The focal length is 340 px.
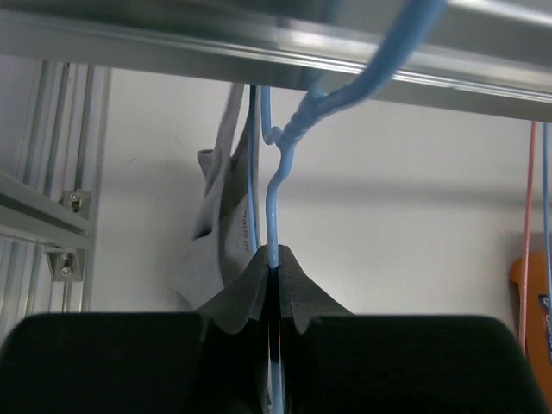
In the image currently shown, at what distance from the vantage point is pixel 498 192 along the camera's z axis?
70.9 centimetres

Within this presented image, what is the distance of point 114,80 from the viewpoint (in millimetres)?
538

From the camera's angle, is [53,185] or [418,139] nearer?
[53,185]

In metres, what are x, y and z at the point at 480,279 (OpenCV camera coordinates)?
(0.396, 0.130, 0.655)

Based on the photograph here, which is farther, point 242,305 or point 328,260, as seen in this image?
point 328,260

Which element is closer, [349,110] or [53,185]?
[53,185]

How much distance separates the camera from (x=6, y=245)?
458 mm

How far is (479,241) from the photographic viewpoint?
0.671m

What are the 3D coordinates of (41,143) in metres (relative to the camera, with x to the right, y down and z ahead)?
(-0.339, -0.099, 0.480)

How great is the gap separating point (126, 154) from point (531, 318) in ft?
2.523

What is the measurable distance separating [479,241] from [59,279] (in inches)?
28.61

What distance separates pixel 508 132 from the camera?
75.1 cm

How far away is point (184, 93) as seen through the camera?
22.14 inches

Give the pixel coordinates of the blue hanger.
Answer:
[274,216]

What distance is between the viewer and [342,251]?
0.587 meters

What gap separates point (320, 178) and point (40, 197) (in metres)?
0.421

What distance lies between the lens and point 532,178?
0.738 metres

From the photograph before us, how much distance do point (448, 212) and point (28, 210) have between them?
0.668 metres
